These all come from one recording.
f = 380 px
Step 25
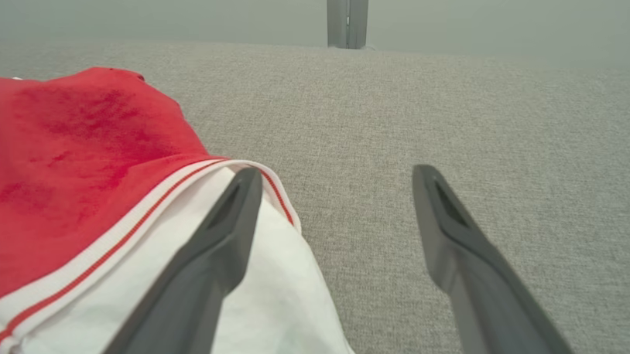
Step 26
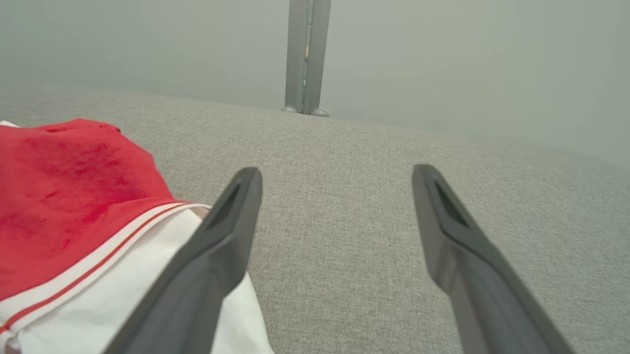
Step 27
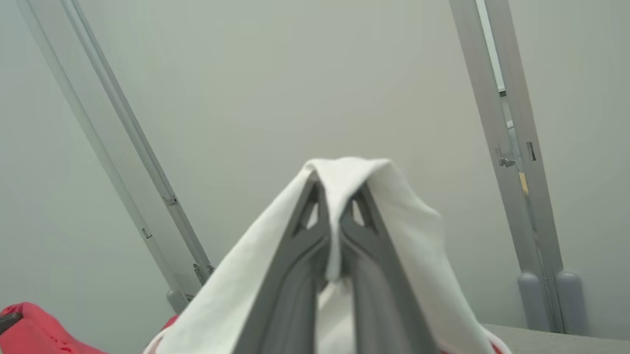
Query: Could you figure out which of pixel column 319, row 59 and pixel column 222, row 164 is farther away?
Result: Pixel column 222, row 164
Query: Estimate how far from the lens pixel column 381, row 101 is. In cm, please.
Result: 72.3 cm
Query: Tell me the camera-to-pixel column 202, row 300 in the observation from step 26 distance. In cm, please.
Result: 7.3 cm
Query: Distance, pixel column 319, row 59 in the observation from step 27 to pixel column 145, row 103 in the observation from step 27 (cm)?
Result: 60.5 cm
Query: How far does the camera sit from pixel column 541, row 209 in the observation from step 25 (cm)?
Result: 21.5 cm
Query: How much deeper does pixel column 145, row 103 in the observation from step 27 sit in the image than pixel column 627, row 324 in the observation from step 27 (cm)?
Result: 42.0 cm
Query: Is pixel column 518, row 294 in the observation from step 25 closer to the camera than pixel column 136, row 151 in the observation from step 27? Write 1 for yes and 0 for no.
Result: 1
